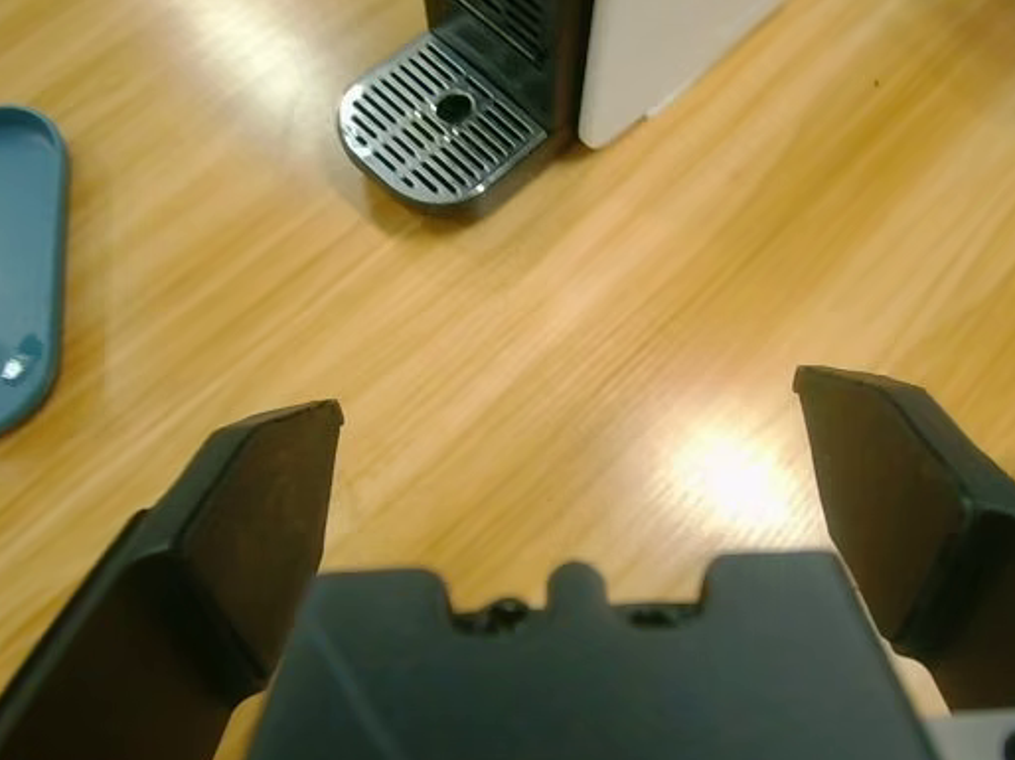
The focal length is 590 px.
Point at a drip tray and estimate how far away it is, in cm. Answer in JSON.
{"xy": [425, 125], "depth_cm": 27.5}
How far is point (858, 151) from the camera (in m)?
0.33
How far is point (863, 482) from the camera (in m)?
0.10
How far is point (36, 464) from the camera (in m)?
0.25
